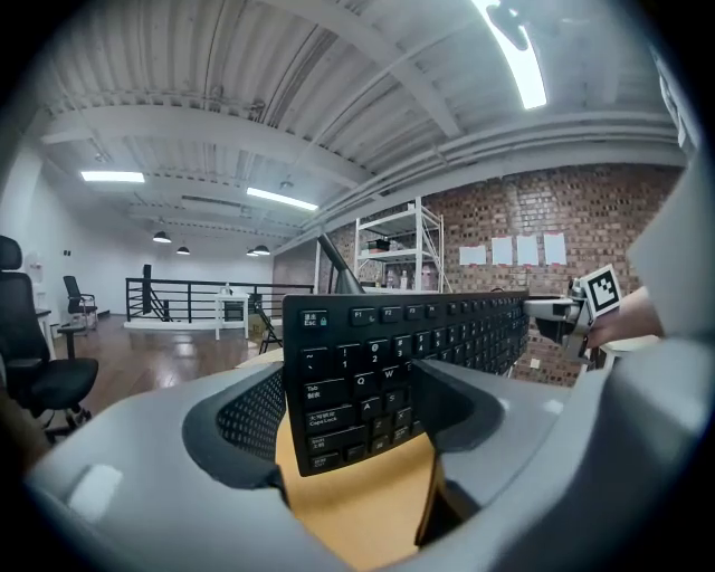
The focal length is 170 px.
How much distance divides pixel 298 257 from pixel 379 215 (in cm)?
332.7

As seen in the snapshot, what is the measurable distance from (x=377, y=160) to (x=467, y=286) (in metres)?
2.159

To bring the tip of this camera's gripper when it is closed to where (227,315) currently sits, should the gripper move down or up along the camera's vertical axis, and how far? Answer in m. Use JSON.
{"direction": "down", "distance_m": 0.721}

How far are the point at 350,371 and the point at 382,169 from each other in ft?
9.850

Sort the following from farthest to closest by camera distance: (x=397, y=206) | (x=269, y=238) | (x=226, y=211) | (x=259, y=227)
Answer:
(x=269, y=238), (x=259, y=227), (x=226, y=211), (x=397, y=206)

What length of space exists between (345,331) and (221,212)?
4807 millimetres

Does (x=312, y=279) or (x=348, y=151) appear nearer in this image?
(x=348, y=151)

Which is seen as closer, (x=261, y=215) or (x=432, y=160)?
(x=432, y=160)

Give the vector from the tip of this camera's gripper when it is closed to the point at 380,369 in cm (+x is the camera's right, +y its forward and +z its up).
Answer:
(0.9, -1.4, 0.2)

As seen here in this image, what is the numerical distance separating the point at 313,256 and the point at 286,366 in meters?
4.615

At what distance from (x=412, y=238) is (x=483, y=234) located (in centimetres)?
89.1

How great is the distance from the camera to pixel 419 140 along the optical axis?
1.651 meters

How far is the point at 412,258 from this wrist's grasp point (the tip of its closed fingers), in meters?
2.116

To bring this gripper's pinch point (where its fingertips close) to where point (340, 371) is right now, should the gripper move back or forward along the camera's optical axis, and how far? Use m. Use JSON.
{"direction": "back", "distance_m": 0.021}

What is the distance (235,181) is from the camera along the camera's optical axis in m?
2.519

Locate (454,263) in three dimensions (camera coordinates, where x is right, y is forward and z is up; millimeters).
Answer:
(1184, 1769, 262)

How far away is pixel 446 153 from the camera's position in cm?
147.0

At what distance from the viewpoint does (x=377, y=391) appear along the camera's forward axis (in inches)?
3.70

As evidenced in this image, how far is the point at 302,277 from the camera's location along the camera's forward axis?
4.944 metres

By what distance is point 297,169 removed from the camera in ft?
7.729

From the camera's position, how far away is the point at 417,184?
2132 millimetres

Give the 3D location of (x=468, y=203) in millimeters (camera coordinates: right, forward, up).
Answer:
(1360, 1620, 957)

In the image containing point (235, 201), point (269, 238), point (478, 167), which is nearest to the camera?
point (478, 167)

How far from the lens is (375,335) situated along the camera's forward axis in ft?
0.319

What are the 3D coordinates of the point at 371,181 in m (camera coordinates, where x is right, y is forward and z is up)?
(0.272, 2.146, 1.476)

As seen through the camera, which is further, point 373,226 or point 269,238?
point 269,238

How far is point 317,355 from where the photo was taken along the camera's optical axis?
0.086 m
